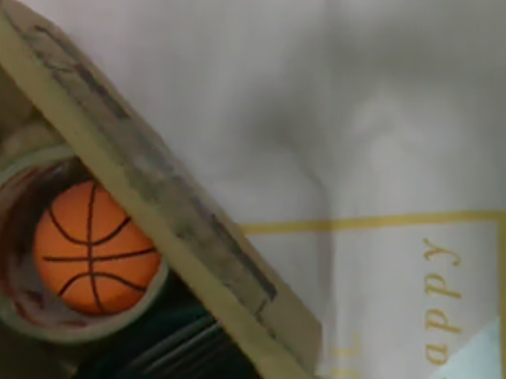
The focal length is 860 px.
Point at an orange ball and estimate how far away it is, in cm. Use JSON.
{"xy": [94, 252], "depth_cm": 35.8}
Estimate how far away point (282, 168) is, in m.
0.419
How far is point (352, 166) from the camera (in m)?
0.419
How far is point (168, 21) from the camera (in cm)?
41.7
